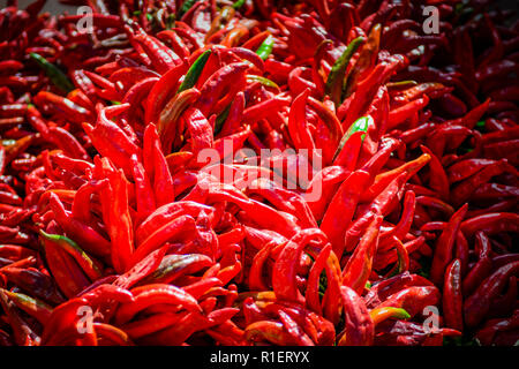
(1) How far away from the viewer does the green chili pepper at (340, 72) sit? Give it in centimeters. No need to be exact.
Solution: about 84 cm
